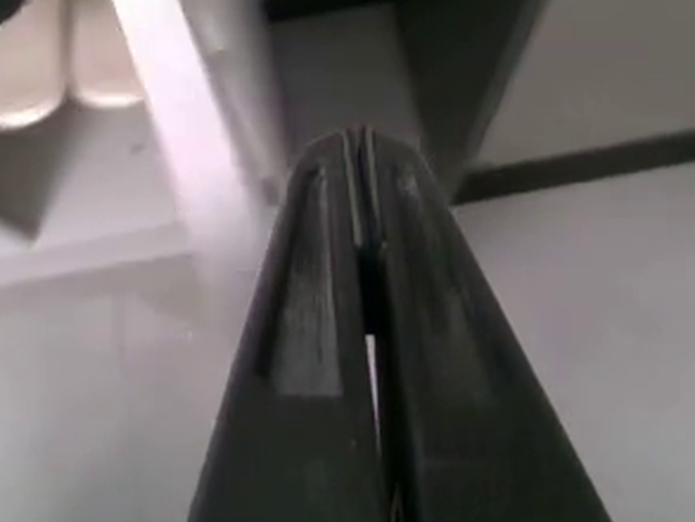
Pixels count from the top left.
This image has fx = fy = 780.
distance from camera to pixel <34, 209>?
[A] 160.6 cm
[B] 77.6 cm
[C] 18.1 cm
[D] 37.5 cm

B

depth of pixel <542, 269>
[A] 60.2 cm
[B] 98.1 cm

B

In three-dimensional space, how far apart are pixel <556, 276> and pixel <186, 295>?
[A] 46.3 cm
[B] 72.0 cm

A

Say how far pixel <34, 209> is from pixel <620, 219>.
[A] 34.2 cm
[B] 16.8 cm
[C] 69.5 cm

C

